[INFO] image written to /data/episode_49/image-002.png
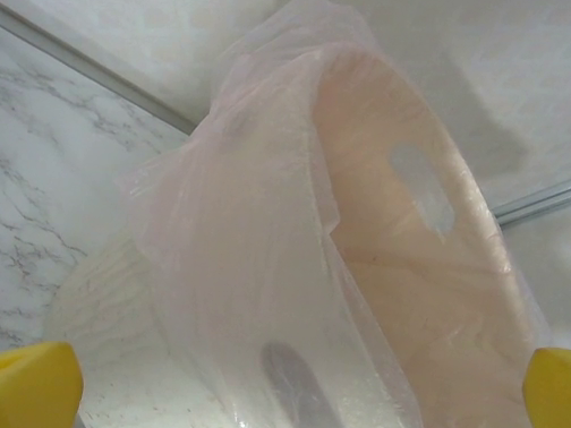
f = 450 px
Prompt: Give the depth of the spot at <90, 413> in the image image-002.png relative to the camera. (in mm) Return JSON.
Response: {"answer_mm": 305}

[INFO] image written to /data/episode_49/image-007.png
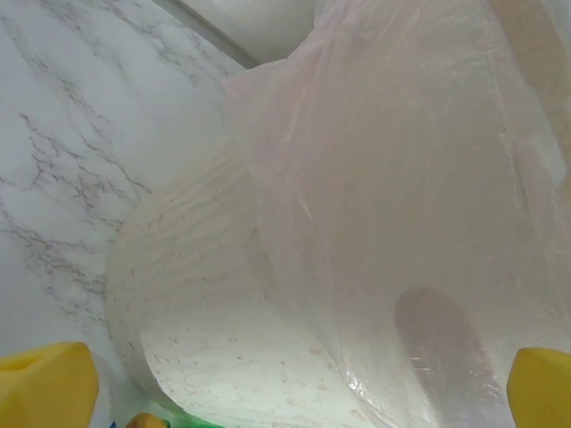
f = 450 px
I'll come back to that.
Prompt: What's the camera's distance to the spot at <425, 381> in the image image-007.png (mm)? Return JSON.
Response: {"answer_mm": 150}

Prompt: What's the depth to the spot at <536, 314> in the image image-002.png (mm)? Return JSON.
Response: {"answer_mm": 326}

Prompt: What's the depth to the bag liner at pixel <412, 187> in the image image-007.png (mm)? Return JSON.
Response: {"answer_mm": 139}

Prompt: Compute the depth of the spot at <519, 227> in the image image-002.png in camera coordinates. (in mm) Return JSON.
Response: {"answer_mm": 806}

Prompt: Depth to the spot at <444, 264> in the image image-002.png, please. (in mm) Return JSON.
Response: {"answer_mm": 374}

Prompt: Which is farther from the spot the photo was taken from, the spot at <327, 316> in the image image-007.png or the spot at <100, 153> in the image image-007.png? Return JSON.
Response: {"answer": "spot at <100, 153> in the image image-007.png"}

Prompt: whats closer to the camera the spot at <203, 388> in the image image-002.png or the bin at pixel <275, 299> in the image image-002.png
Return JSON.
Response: {"answer": "bin at pixel <275, 299> in the image image-002.png"}

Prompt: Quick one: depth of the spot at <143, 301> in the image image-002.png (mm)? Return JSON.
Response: {"answer_mm": 245}

